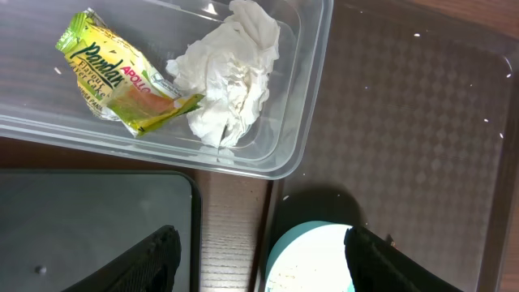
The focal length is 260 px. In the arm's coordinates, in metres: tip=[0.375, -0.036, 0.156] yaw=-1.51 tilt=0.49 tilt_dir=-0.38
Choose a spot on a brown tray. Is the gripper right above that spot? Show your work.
Brown tray: at (413, 142)
Where the gripper would land: (221, 178)
Error right in the image ≈ 0.214 m
Error up in the image ≈ 0.038 m
Image right, in the arm's axes = (cos(yaw), sin(yaw)) = (cos(-1.51), sin(-1.51)) = (0.061, -0.998)
Image up, in the arm's axes = (-sin(yaw), cos(yaw)) = (0.998, 0.061)
Move = error right * image right + error up * image up = 0.214 * (0.061, -0.998) + 0.038 * (0.998, 0.061) = (0.051, -0.211) m
Goal = tip + move = (0.375, -0.036) + (0.051, -0.211) = (0.426, -0.247) m
Length of the move = sqrt(0.051^2 + (-0.211)^2) = 0.217 m
Lined up (within 0.02 m)? 0.217 >= 0.02, so no
